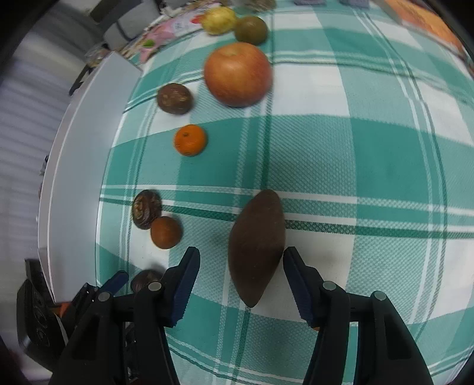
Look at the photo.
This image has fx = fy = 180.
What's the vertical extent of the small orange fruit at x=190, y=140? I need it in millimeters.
It stands 24mm high.

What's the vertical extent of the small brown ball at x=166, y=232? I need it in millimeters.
It's 25mm tall.

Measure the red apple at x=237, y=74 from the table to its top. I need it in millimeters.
It stands 56mm high.

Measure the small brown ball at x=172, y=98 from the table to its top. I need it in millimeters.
Its top is 38mm up.

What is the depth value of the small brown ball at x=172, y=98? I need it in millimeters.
Roughly 165mm from the viewpoint.

